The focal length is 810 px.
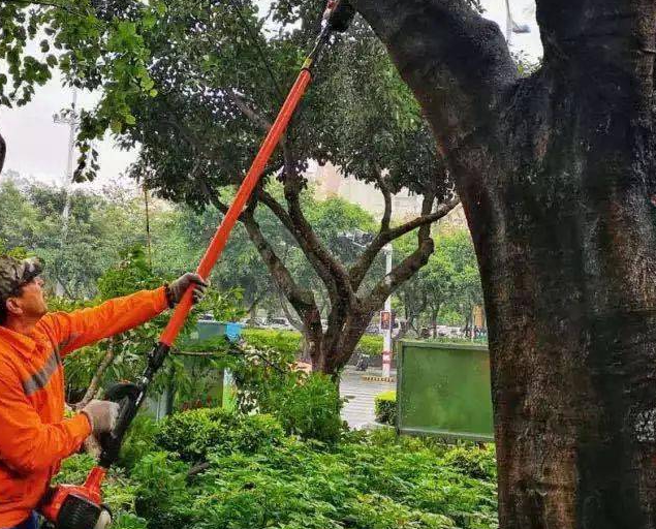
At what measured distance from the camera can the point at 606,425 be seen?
2256 millimetres

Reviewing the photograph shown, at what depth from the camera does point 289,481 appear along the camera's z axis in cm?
457

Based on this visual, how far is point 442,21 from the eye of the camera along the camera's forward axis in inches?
107

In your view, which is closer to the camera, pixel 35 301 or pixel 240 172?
pixel 35 301

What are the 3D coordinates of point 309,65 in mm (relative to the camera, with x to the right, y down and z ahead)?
(-77, -817, 3308)

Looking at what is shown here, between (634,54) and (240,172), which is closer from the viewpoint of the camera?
(634,54)

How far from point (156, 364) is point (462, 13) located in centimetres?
169

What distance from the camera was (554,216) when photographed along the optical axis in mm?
2392

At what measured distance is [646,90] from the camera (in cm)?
240

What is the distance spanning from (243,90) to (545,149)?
32.8 feet

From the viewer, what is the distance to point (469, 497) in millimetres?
4601

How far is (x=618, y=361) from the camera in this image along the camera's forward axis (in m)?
2.25

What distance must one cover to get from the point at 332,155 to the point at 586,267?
1099 cm

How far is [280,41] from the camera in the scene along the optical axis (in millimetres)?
12090

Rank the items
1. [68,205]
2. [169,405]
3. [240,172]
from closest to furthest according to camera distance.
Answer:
[169,405]
[240,172]
[68,205]

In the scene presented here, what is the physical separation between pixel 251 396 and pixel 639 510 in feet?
19.0

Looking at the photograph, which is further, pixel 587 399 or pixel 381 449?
pixel 381 449

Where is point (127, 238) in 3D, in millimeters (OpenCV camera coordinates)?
(-8378, -1105, 33667)

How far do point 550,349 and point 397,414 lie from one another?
703 centimetres

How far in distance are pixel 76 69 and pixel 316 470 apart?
344 cm

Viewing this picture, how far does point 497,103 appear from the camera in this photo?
102 inches

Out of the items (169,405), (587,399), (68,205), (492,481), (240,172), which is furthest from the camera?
(68,205)

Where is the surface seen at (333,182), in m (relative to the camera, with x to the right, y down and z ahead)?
(0.39, -6.39, 62.80)
